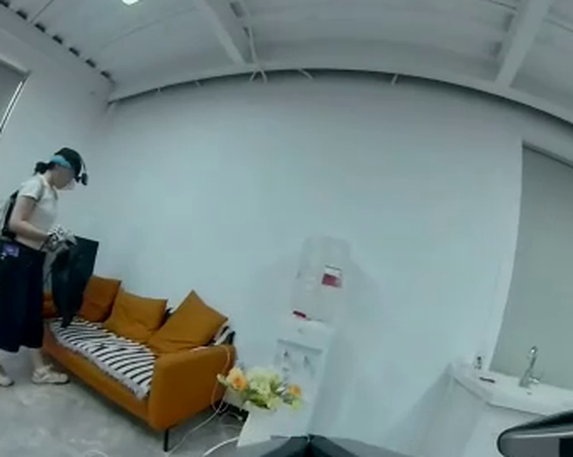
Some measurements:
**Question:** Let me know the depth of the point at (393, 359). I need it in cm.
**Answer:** 130.7 centimetres

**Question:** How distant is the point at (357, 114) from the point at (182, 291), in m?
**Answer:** 1.843 metres

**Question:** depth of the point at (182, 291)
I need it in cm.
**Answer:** 189.4 centimetres

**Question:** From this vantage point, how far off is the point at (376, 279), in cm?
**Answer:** 148.8 centimetres

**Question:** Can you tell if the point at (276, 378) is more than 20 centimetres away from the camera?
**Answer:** yep

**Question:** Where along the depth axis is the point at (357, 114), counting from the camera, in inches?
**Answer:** 73.7 inches

